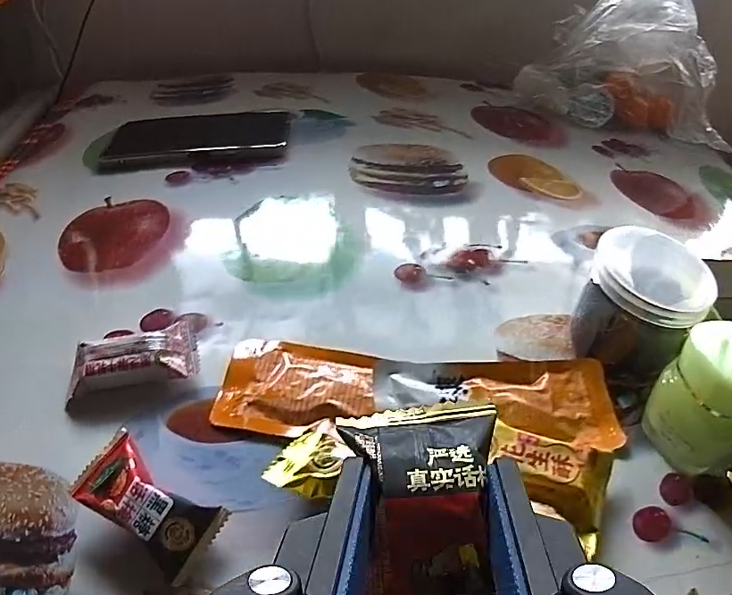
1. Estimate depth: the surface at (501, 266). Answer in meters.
0.338
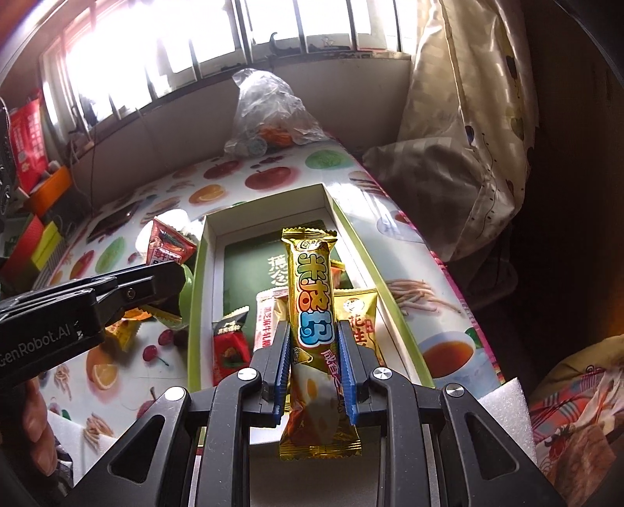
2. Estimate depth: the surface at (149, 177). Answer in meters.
0.557
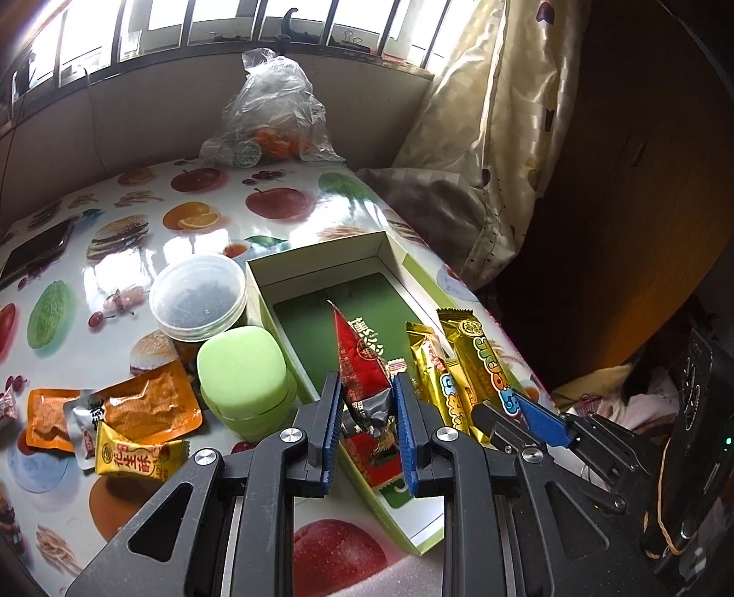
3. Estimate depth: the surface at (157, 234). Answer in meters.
0.259
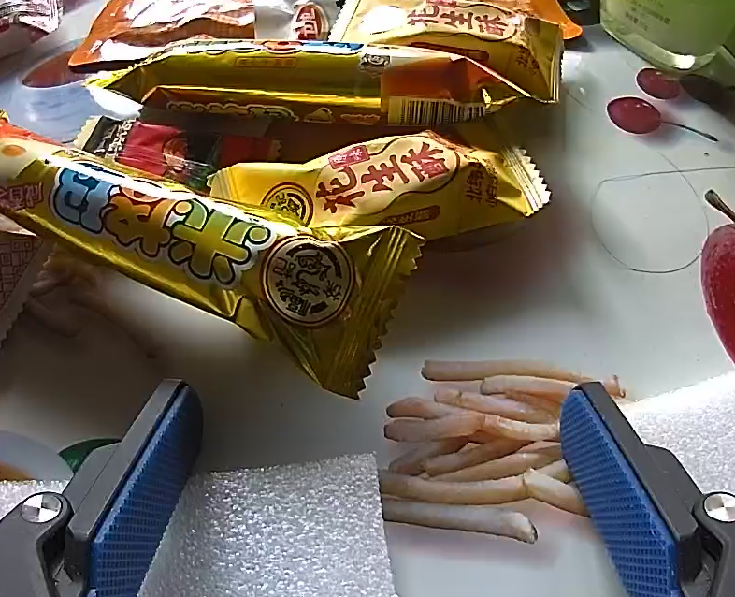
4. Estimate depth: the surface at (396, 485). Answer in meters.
0.116
